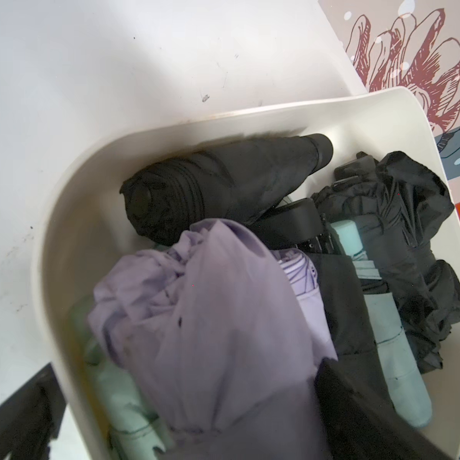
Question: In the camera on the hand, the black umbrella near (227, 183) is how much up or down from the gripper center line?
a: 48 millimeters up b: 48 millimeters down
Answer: a: 48 millimeters up

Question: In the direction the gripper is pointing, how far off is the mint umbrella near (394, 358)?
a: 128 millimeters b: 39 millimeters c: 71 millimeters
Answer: c: 71 millimeters

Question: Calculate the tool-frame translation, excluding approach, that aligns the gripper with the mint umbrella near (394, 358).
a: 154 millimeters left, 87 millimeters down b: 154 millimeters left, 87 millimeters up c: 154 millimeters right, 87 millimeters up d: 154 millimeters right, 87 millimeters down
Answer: d: 154 millimeters right, 87 millimeters down

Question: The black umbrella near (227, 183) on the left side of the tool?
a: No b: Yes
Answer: a: No

